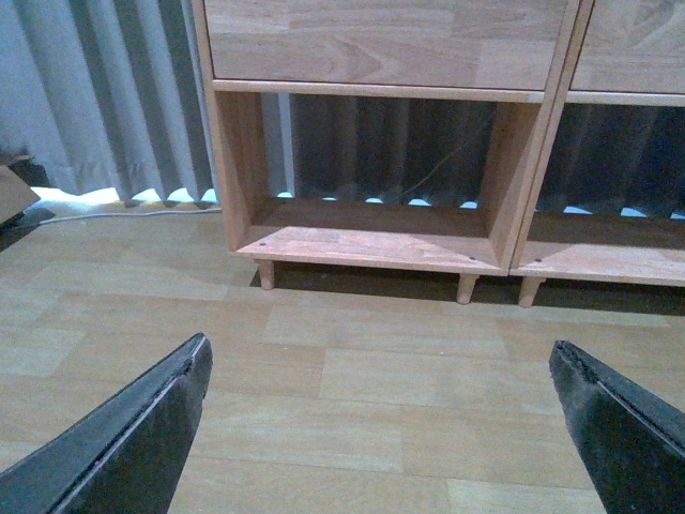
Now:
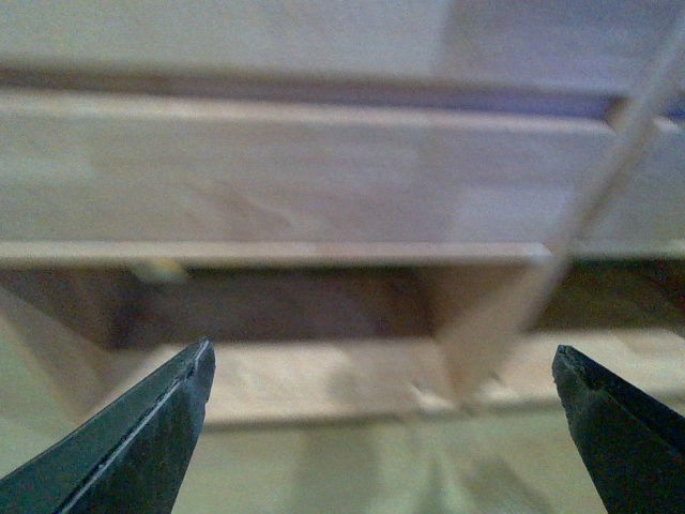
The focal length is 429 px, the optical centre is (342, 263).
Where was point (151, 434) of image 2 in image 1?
on the gripper
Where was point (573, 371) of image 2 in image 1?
on the gripper
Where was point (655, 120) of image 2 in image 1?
out of view
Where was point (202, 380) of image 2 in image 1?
on the gripper
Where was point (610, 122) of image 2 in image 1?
out of view
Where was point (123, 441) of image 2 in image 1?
on the gripper
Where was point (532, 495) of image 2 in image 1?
out of view
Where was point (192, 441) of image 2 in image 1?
on the gripper
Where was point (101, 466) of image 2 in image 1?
on the gripper
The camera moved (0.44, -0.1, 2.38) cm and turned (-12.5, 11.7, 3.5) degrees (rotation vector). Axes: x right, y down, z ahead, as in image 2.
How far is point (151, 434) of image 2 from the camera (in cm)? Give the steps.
Same point in image 1: it moves with the camera, so can't triangulate
Depth ≈ 7.5 cm
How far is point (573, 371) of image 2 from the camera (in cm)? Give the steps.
Same point in image 1: it moves with the camera, so can't triangulate
Depth ≈ 9.3 cm
